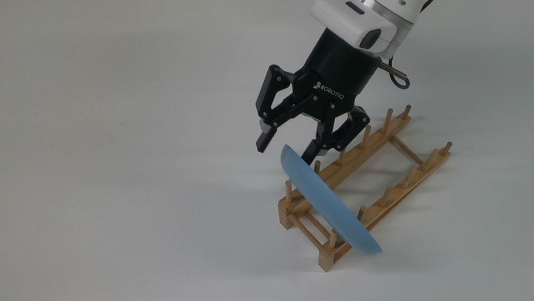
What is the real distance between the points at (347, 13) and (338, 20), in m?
0.011
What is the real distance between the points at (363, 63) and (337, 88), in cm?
3.9
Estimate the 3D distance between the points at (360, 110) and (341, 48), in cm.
10.1
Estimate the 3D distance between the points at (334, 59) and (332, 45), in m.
0.015
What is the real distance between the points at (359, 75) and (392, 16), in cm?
7.3
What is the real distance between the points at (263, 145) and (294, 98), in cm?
7.0
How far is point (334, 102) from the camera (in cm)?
59.6
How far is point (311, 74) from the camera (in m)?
0.580
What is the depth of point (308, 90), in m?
0.586
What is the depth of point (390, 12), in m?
0.523
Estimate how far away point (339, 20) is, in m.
0.493
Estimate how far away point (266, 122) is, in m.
0.602
